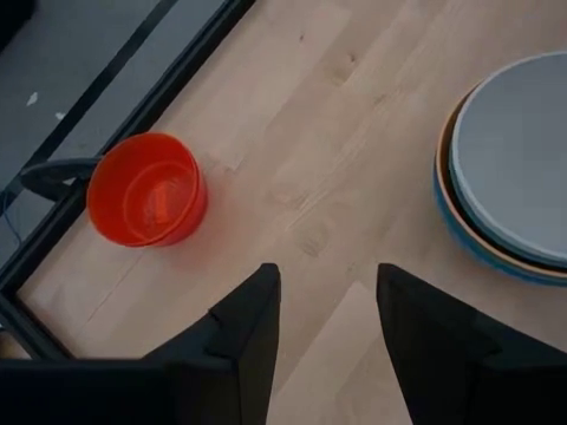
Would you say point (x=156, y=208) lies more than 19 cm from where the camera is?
yep
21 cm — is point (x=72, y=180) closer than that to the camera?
nope
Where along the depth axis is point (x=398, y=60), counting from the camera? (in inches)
roughly 16.6 in
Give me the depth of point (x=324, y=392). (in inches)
roughly 13.2 in
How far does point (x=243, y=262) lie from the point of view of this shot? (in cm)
roughly 38.9 cm
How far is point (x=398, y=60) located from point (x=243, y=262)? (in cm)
roughly 27.9 cm
